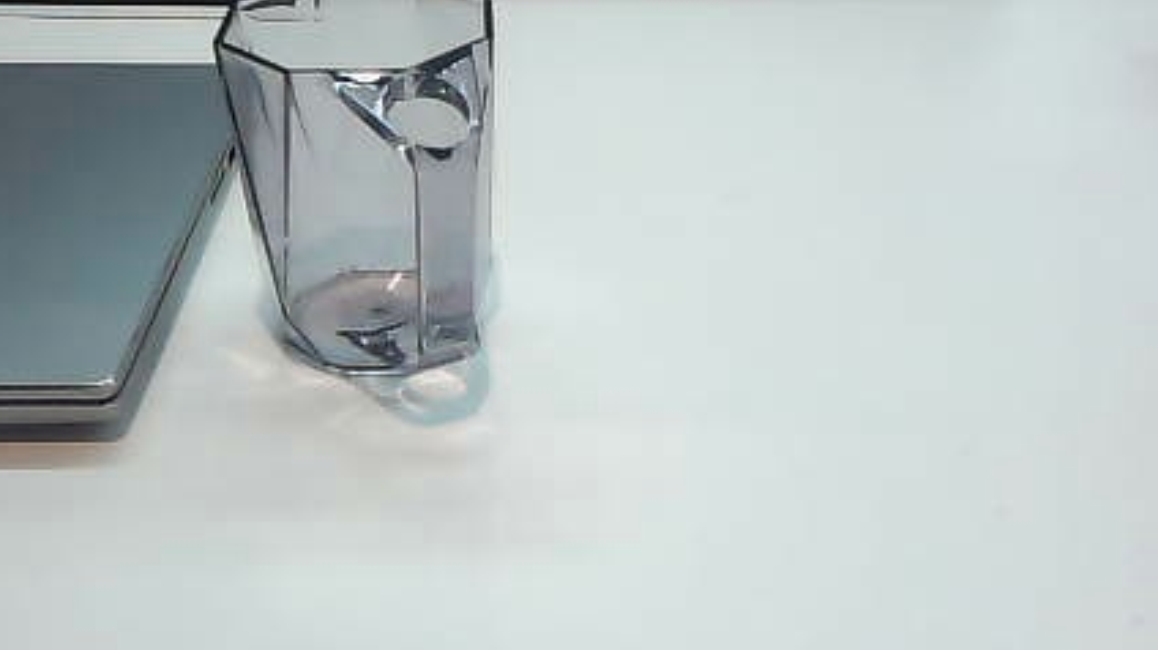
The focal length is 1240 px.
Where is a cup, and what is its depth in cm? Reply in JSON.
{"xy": [361, 176], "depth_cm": 32.9}
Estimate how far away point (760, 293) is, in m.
0.41
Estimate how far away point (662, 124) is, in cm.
52.6
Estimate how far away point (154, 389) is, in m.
0.37
